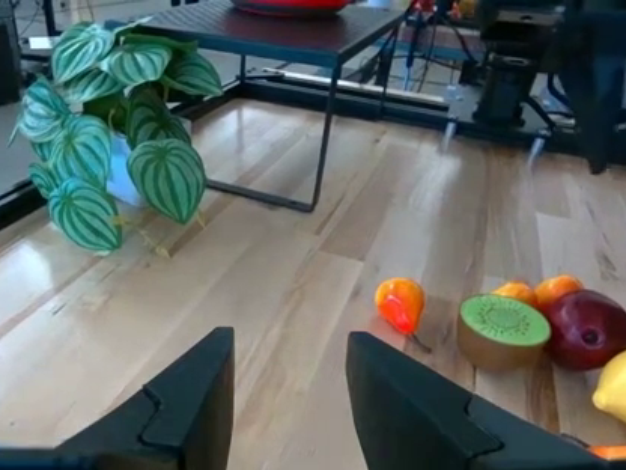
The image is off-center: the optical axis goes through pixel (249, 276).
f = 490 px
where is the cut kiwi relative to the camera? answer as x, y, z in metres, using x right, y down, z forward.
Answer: (0.145, 0.031, 0.278)
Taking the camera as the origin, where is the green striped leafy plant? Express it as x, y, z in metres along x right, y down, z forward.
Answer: (-0.096, -0.155, 0.361)
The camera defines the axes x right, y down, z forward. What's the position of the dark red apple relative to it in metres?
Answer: (0.197, 0.028, 0.277)
